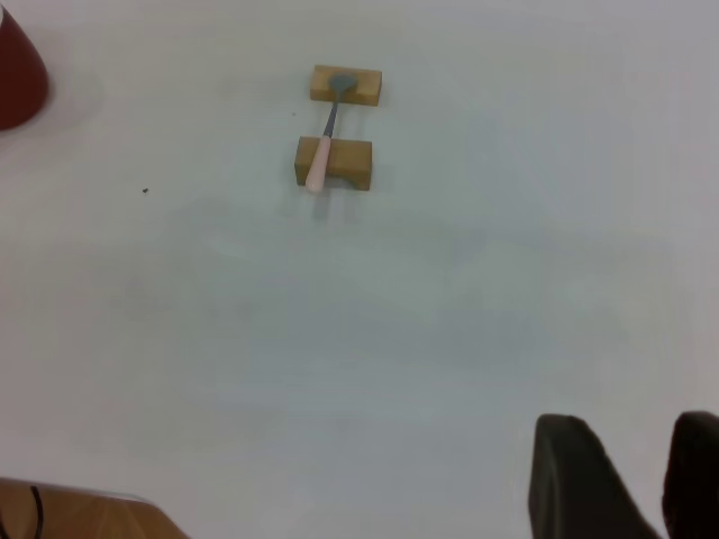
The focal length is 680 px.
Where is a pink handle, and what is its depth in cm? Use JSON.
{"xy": [316, 176], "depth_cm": 48.1}
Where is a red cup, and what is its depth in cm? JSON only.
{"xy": [24, 73], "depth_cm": 51.0}
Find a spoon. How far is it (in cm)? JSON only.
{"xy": [340, 83], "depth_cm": 53.5}
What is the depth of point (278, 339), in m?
0.453
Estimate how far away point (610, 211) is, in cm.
50.1
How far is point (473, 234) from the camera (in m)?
0.491
